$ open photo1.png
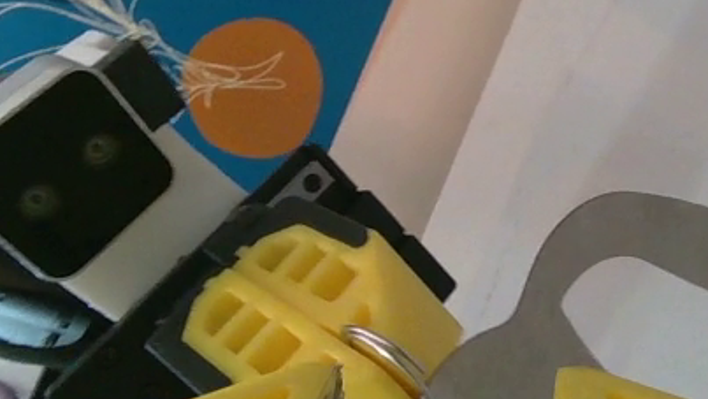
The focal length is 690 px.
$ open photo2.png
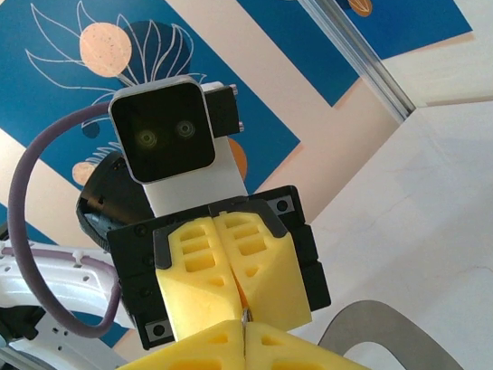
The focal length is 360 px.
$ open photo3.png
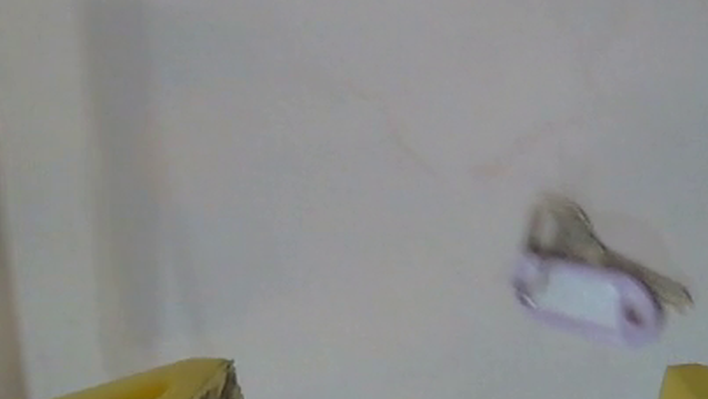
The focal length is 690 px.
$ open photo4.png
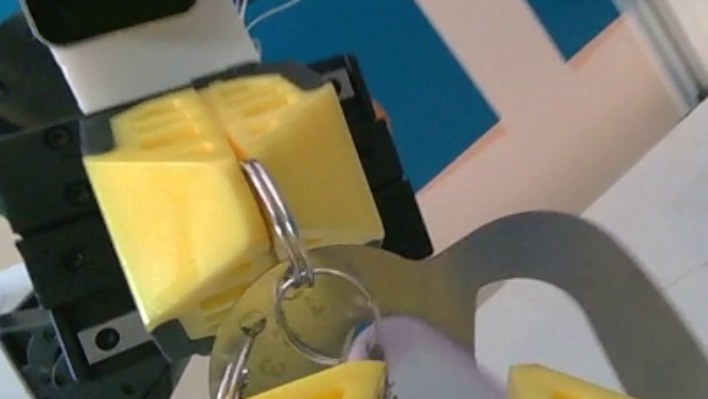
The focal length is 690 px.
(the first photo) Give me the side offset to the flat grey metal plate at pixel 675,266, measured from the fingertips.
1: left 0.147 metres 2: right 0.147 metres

2

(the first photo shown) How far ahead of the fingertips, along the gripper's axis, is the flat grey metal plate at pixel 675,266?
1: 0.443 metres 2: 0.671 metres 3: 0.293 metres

3

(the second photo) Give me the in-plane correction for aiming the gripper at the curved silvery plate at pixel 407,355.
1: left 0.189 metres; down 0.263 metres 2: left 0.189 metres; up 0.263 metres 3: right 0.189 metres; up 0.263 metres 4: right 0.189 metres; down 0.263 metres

4

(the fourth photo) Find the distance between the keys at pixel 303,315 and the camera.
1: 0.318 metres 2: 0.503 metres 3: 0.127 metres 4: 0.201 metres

3

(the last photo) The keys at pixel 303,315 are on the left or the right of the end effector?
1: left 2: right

1

